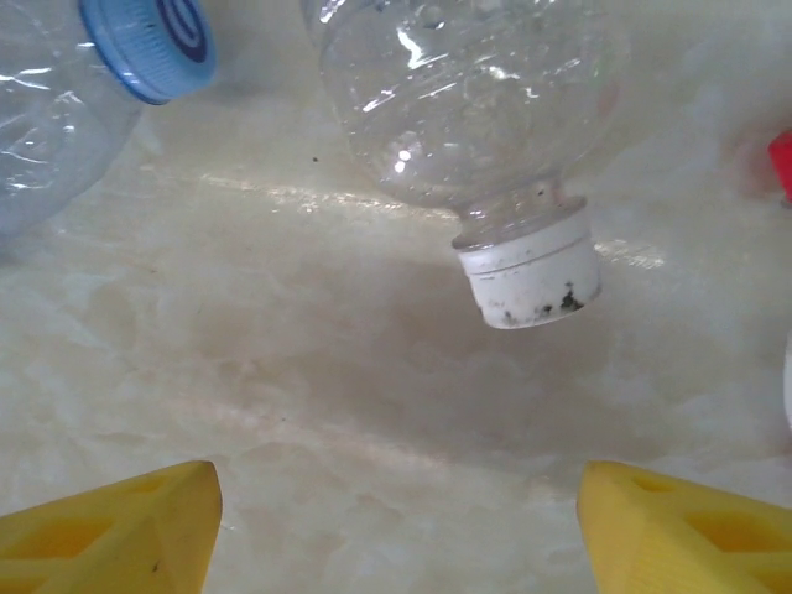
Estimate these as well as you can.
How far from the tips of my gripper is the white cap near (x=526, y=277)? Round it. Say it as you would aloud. five centimetres
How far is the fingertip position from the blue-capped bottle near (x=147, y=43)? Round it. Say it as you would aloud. eleven centimetres
